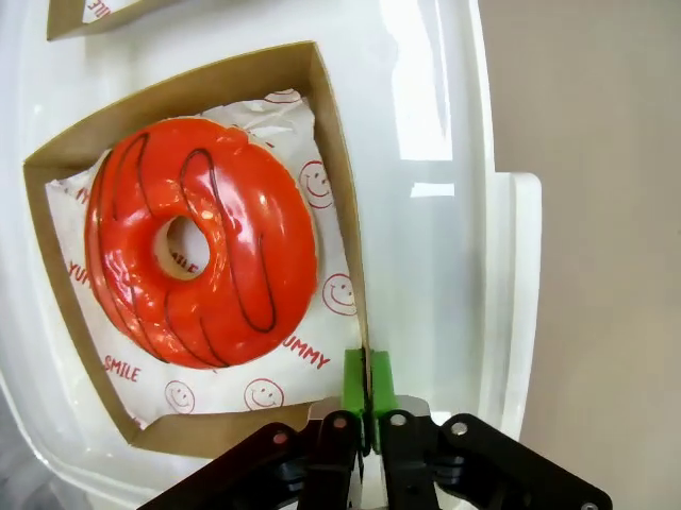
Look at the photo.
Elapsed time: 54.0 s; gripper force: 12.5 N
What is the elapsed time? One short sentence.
The elapsed time is 54.0 s.
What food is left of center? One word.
Donut
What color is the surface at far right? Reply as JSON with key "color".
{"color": "beige"}
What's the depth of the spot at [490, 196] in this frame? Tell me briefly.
About 12cm.
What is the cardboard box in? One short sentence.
The cardboard box is in a white plastic tray.
